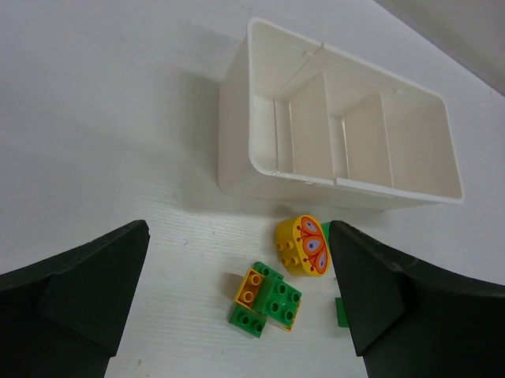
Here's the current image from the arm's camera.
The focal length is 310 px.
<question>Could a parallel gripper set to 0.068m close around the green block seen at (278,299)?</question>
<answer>yes</answer>
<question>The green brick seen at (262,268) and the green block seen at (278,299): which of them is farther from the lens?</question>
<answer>the green brick</answer>
